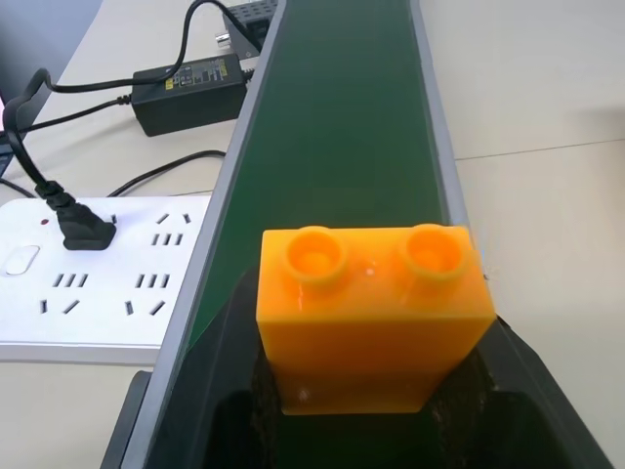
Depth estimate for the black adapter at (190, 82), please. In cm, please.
30.3 cm
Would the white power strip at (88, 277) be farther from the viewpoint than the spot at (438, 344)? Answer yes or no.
yes
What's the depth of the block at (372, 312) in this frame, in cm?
5.9 cm
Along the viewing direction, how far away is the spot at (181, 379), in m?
0.061 m
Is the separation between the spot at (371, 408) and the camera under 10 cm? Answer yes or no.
yes
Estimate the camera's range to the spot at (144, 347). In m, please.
0.175 m
